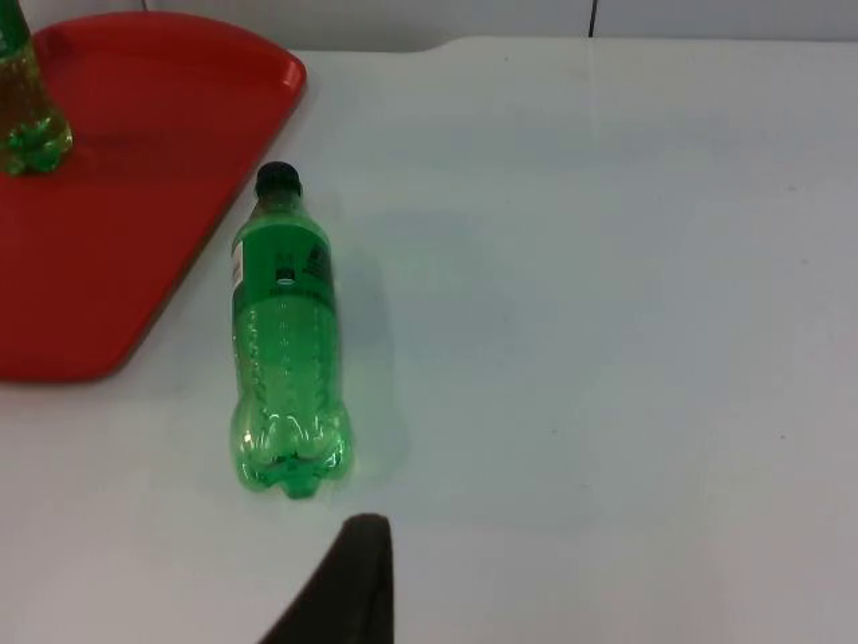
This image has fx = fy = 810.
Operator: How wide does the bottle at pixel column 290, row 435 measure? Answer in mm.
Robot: approx. 57 mm
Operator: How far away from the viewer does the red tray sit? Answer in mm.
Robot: approx. 670 mm
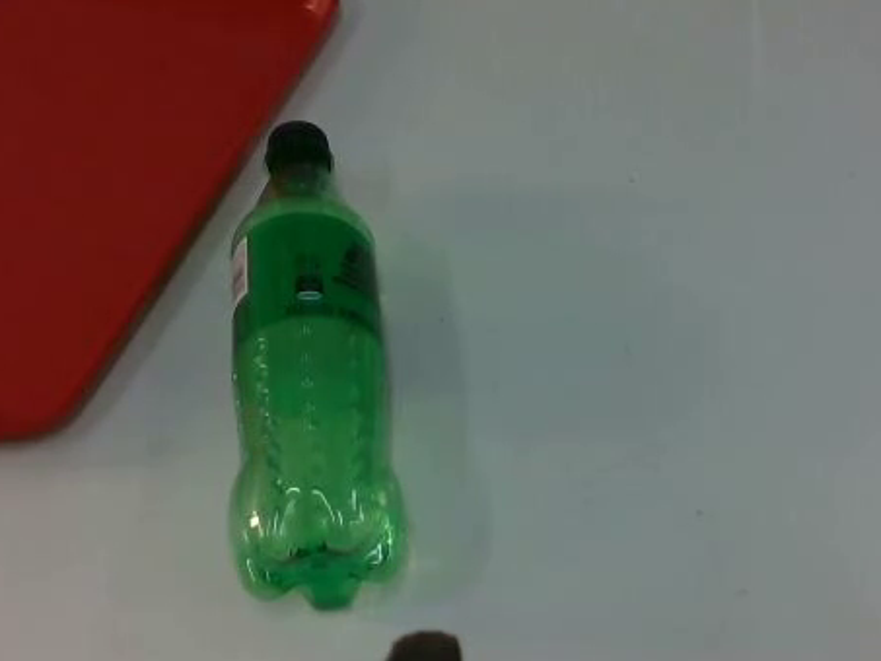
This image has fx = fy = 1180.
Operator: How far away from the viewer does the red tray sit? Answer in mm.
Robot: approx. 657 mm
